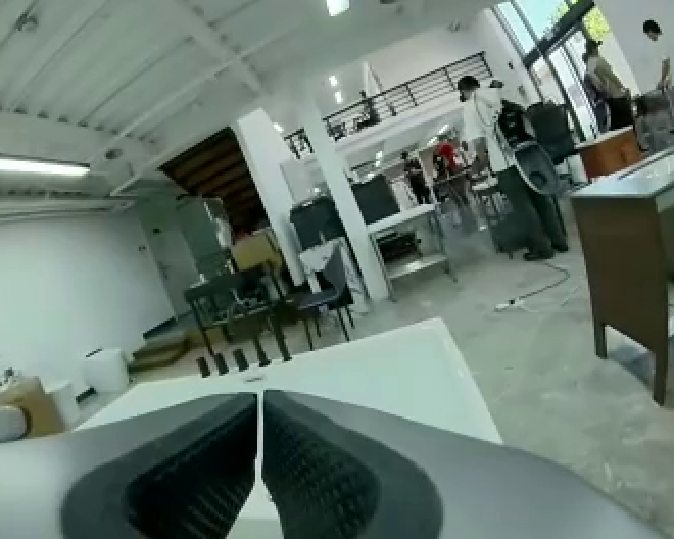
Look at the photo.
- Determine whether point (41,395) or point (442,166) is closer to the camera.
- Point (41,395).
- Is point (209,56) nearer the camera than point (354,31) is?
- Yes.
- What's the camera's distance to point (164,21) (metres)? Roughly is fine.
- 1.6 metres.
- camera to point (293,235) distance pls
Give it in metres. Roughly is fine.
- 3.9 metres.
